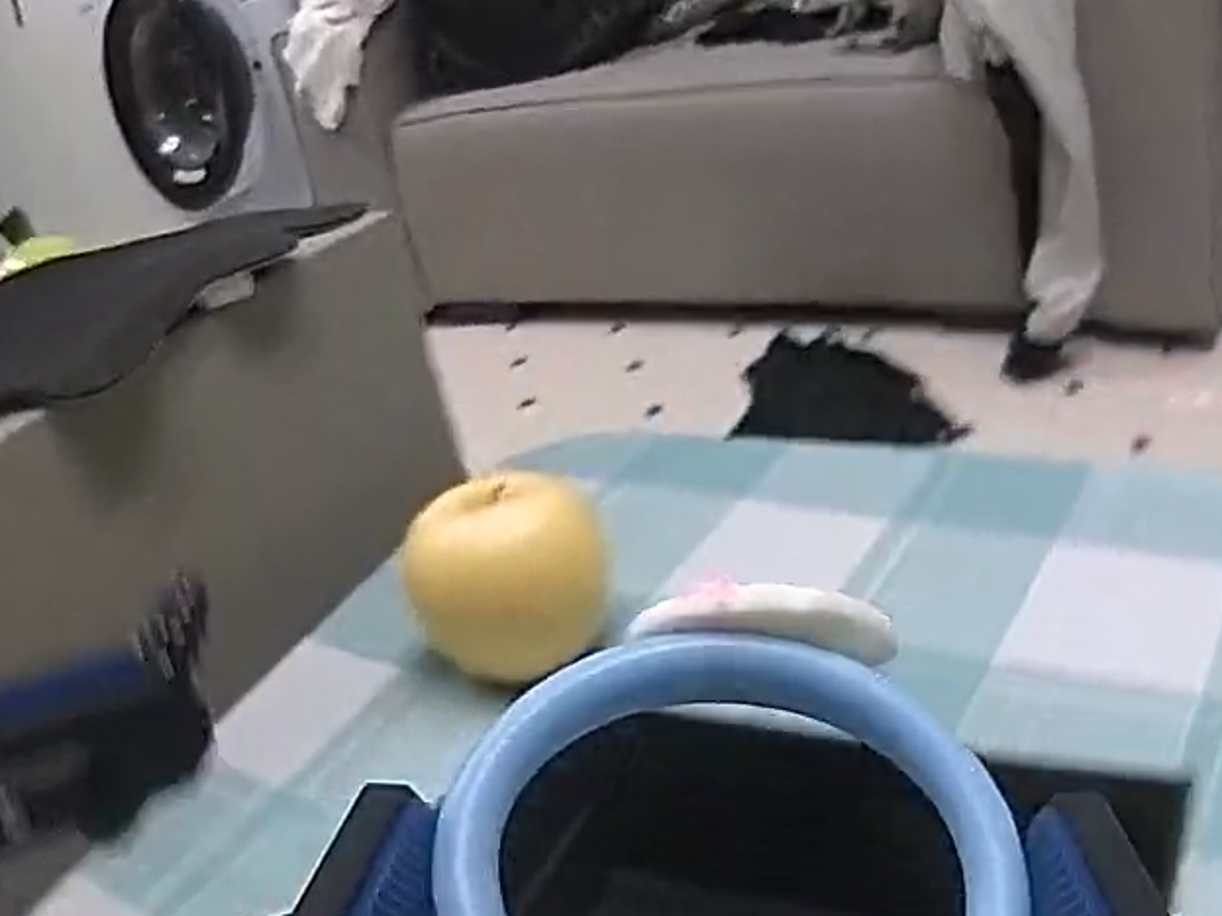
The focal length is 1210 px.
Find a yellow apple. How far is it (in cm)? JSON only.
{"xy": [503, 559], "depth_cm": 41.0}
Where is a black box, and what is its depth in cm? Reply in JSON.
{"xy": [687, 860], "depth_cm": 33.3}
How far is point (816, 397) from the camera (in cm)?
137.4
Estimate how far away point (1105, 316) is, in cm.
135.8
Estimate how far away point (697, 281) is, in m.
1.593
